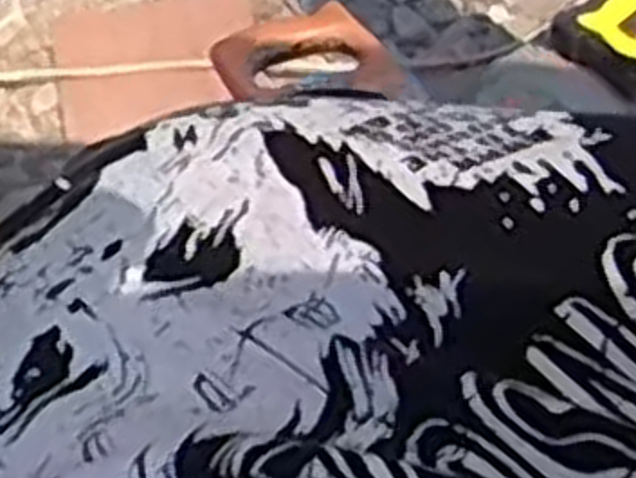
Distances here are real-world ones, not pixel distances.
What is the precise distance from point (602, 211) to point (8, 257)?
0.668 feet

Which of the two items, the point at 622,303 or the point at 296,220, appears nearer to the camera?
the point at 622,303

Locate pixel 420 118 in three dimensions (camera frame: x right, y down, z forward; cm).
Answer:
(2.7, -3.2, 35.8)

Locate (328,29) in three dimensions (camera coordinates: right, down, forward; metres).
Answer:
(0.009, -0.170, 1.089)

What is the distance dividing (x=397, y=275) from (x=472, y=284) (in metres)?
0.02

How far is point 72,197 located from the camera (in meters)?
0.42

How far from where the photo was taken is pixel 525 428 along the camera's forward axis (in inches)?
9.55

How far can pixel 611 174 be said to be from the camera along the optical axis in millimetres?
282

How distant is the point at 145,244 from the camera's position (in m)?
0.36

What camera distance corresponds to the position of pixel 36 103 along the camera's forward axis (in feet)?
5.54

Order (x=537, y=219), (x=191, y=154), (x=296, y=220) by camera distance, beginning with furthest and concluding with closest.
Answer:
(x=191, y=154) → (x=296, y=220) → (x=537, y=219)

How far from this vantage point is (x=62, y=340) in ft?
1.15

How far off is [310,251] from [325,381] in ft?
0.14

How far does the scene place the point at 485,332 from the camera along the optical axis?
268 millimetres

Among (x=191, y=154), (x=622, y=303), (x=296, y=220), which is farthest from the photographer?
(x=191, y=154)

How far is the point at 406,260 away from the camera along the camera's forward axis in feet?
0.96

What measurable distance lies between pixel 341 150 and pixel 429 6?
1.48 metres

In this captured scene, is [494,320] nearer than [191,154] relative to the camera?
Yes

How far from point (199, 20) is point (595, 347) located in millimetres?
1501

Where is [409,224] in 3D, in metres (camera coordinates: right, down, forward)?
(0.021, -0.003, 0.304)

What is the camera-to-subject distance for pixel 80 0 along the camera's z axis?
173.8 cm
